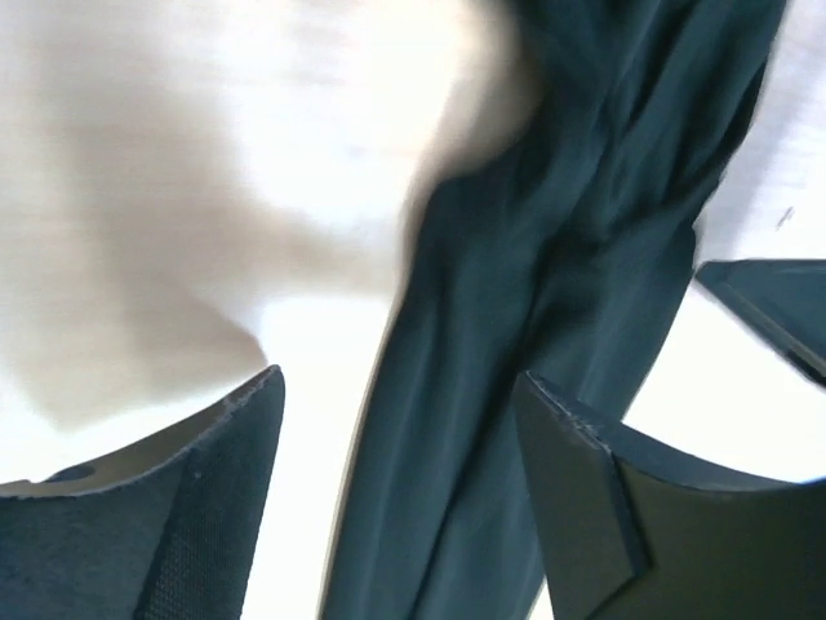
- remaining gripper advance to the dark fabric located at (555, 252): 66 millimeters
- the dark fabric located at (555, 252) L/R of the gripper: Right
